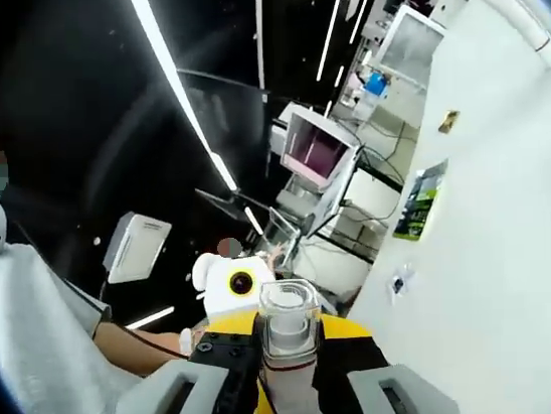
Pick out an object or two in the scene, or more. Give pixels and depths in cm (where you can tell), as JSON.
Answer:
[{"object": "monitor", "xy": [314, 149], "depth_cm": 73.5}, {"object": "white wall", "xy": [496, 196]}]

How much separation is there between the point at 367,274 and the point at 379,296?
1454 mm

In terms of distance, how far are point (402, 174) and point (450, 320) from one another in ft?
9.062

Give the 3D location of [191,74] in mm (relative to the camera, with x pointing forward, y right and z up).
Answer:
(544, -272, 424)

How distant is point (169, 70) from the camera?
54.36 inches

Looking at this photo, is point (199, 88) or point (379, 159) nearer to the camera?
point (199, 88)

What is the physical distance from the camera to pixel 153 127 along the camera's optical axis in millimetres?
2034

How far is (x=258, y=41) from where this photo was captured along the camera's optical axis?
240.4 centimetres

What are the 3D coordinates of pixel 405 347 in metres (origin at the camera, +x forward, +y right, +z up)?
(0.170, 0.147, -0.159)

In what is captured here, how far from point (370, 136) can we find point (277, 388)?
3.749 m

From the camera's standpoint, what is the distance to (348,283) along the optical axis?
1.581 metres

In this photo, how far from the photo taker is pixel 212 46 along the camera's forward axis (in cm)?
198.9

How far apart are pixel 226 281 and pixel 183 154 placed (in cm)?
296.3

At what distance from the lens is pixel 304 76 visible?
4228 mm

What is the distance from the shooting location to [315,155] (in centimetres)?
75.8

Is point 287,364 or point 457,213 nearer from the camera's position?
point 287,364

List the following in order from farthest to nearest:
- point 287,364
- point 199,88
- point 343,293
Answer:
point 343,293
point 199,88
point 287,364

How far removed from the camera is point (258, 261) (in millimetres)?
195
